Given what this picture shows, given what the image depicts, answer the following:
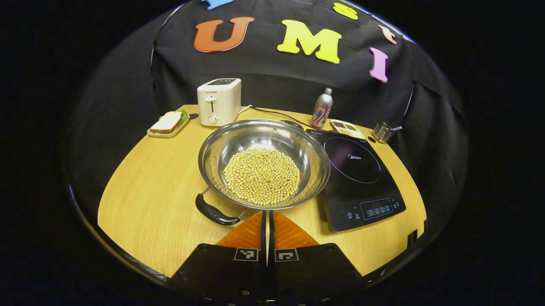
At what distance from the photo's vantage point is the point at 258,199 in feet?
0.774

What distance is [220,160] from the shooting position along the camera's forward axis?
28.1 cm

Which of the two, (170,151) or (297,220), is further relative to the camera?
(170,151)

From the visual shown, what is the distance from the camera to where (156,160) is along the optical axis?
0.268m

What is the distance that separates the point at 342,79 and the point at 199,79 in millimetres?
755

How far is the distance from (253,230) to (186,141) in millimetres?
356

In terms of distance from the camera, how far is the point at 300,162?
310 millimetres

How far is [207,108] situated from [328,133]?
0.384 m

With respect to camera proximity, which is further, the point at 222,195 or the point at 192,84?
the point at 192,84

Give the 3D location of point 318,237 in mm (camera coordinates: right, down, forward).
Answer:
(84, 169, 193)

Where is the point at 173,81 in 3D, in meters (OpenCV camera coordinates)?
(-0.519, -0.444, 0.468)

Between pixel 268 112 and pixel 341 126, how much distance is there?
0.318 metres

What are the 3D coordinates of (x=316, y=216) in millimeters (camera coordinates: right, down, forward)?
(85, 134, 227)

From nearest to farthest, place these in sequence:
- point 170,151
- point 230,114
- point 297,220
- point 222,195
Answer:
point 222,195, point 297,220, point 170,151, point 230,114

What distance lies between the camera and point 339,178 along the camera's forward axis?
0.851ft

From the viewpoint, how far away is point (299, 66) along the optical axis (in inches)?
21.06

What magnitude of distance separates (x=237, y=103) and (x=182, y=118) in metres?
0.213

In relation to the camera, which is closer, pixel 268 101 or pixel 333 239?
pixel 333 239

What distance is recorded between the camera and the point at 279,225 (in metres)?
0.110

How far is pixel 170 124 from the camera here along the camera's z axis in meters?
0.337

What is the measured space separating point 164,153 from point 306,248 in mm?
399

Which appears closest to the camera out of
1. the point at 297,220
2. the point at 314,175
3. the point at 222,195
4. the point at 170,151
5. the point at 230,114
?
the point at 222,195

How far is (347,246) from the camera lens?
172mm
